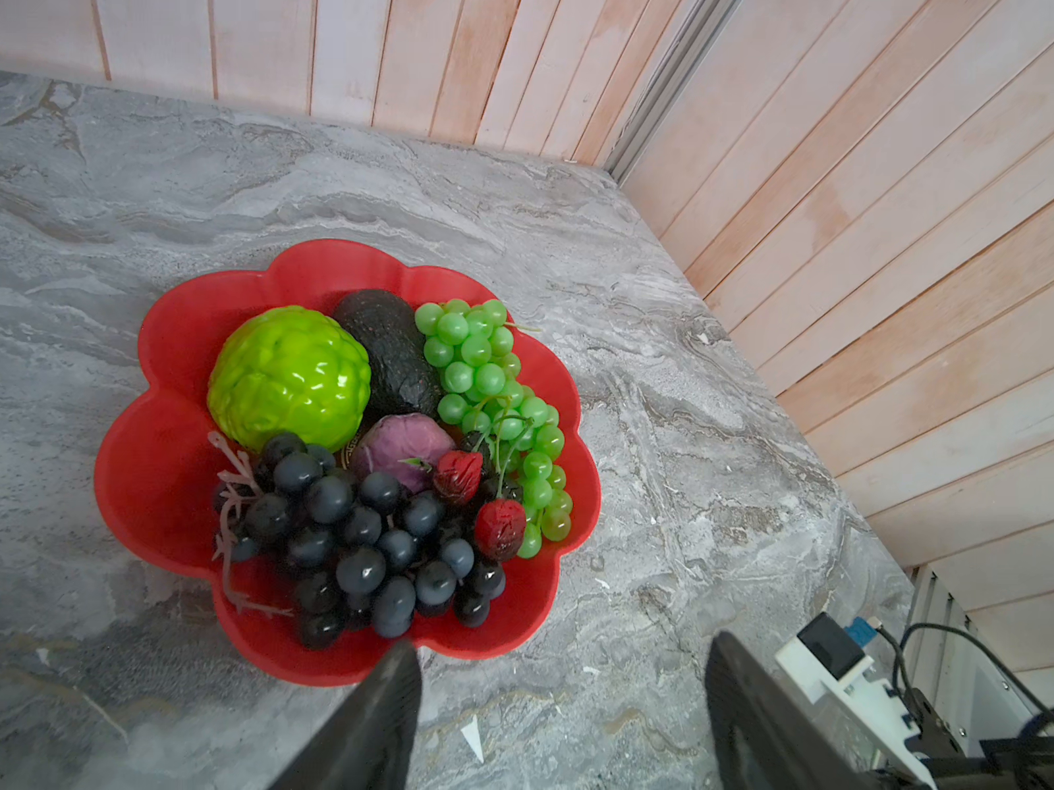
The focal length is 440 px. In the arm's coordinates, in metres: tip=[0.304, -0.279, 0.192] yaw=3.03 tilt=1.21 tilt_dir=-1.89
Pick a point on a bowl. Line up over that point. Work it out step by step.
Bowl: at (147, 465)
Going straight down, the gripper lands at: (381, 741)
Gap right in the picture ≈ -0.127 m
Gap up in the picture ≈ 0.085 m
Picture right, in the arm's axes = (cos(yaw), sin(yaw)) = (cos(3.03), sin(3.03)) = (-0.994, 0.111)
Picture up, in the arm's axes = (-sin(yaw), cos(yaw)) = (-0.111, -0.994)
Move = gap right × picture right + gap up × picture up = -0.127 × (-0.994, 0.111) + 0.085 × (-0.111, -0.994) = (0.117, -0.099) m
Goal = tip + move = (0.304, -0.279) + (0.117, -0.099) = (0.421, -0.378) m
Distance to move = √(0.117² + (-0.099)²) = 0.153 m
Lined up already (within 0.02 m)? 0.153 ≥ 0.02, so no
